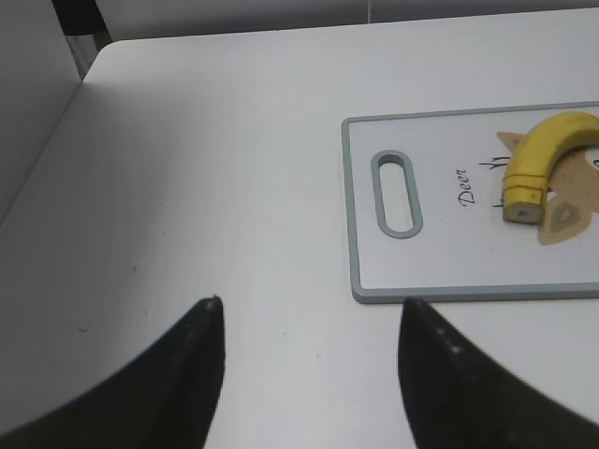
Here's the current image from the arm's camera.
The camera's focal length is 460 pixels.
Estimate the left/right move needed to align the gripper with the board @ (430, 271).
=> 103 mm to the right.
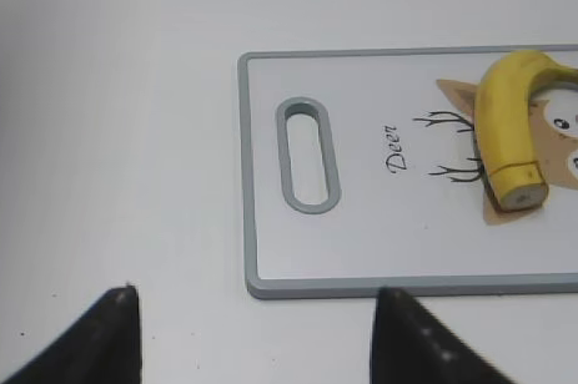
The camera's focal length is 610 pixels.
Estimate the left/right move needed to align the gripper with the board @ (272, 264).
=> 14 mm to the right.
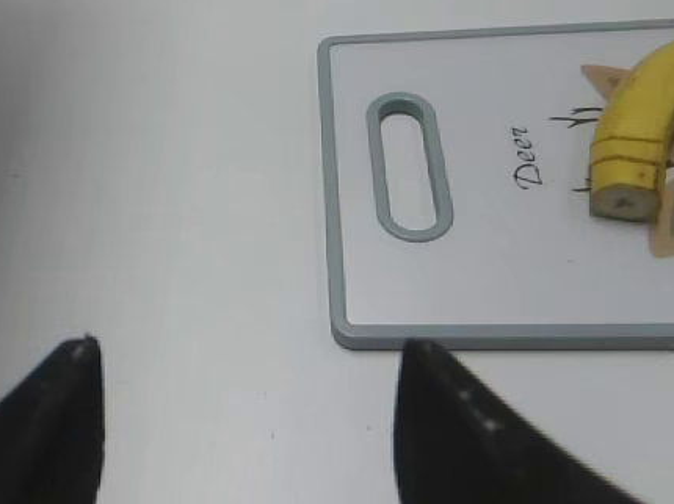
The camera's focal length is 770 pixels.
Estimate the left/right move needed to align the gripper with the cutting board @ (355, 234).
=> 61 mm to the right.
